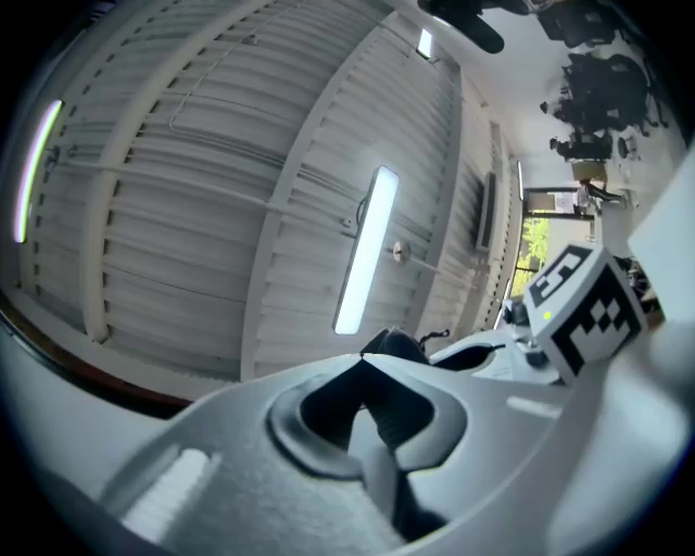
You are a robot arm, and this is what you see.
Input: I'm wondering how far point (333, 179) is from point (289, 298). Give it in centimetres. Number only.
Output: 98.7
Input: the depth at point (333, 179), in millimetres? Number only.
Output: 1180
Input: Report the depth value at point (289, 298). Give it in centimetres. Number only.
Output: 117.8
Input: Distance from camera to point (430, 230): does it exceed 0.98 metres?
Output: Yes.
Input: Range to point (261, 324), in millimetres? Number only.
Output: 1098
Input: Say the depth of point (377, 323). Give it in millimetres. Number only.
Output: 1663
